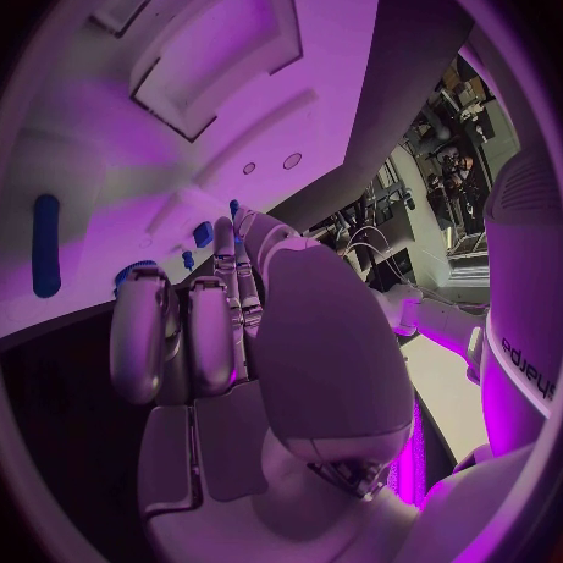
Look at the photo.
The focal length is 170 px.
**Find the distance between the surface at <385, 127> and the camera.**
0.180 metres, roughly.

**How far does the surface at <211, 202> sit from the surface at <384, 222>?**
Looks like 1.524 metres.

**How much more remote from the camera is the surface at <384, 222> than the surface at <407, 290>?**
0.870 metres behind.

**please estimate depth for the surface at <211, 202>**
Maybe 0.151 metres.

**How much more depth does the surface at <315, 166> have than the surface at <253, 153>?**
Roughly 0.086 metres farther from the camera.

